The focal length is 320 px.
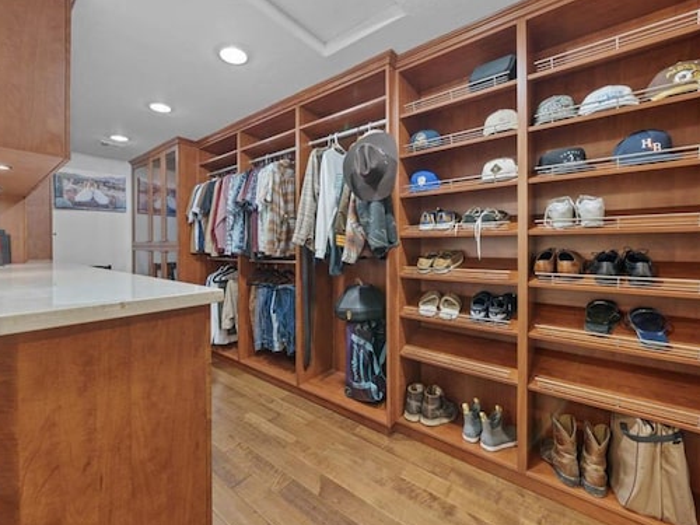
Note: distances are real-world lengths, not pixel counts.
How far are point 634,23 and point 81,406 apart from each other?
242 cm

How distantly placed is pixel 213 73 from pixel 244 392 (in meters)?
2.16

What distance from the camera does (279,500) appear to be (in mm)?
1387

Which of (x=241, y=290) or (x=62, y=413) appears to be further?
(x=241, y=290)

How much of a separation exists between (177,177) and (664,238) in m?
3.44

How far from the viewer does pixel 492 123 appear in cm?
164

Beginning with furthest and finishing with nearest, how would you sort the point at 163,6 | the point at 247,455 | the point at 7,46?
the point at 247,455
the point at 163,6
the point at 7,46

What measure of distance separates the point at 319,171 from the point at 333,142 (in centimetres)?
28

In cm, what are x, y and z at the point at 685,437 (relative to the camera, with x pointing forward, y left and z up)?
(150, -134, -70)

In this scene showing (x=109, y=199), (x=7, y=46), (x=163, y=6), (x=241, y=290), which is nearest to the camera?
(x=7, y=46)

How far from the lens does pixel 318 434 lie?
1868 mm

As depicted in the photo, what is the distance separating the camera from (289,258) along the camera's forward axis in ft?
8.14

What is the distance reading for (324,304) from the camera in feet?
8.05

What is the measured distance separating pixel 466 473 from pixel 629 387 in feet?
2.56

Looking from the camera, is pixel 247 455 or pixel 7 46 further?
pixel 247 455

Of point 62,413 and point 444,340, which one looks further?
point 444,340

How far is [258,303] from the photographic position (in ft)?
8.53

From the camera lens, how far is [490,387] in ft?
6.19

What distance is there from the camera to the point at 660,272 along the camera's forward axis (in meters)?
1.46

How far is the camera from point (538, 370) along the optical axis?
5.32ft

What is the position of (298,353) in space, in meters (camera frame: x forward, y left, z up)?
(2.28, 0.38, -0.64)

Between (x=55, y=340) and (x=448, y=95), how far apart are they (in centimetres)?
204

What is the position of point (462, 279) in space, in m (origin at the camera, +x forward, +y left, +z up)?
(1.69, -0.55, -0.08)
